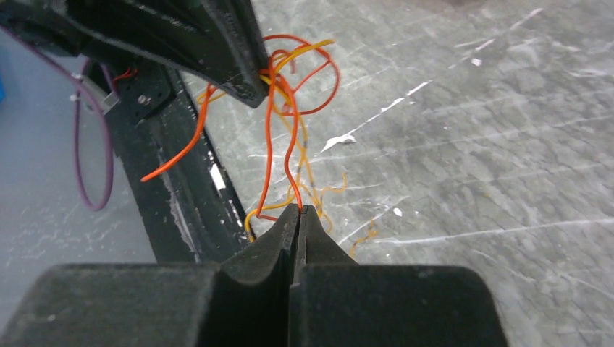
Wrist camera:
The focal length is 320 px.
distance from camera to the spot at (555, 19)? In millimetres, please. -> 245 mm.
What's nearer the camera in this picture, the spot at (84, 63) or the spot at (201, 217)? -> The spot at (201, 217).
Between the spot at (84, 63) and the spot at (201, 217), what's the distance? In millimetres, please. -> 298 mm.
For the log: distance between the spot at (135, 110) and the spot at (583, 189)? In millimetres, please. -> 456 mm.
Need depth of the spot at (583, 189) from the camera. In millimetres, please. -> 227 mm.
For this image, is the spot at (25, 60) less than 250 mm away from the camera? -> No.
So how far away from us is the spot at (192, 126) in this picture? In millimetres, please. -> 359 mm.
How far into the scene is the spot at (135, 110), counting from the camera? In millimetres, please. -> 387 mm.
